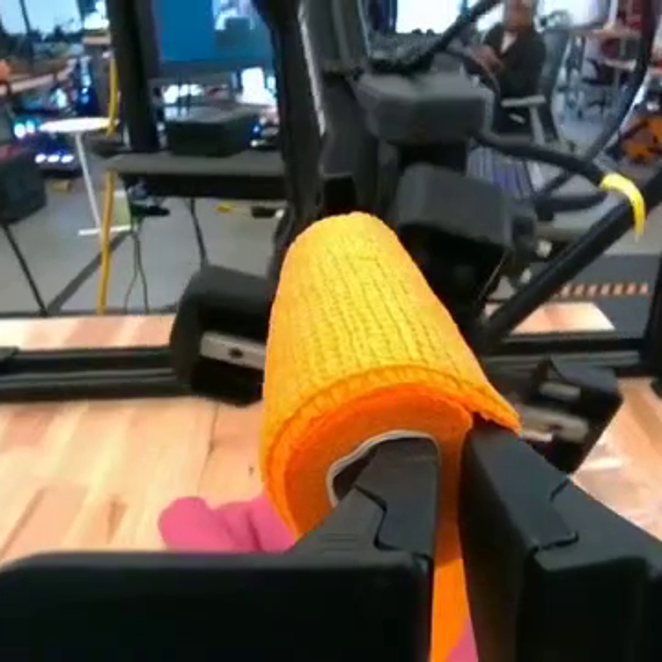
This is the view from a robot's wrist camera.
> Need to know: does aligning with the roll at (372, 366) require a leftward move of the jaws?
yep
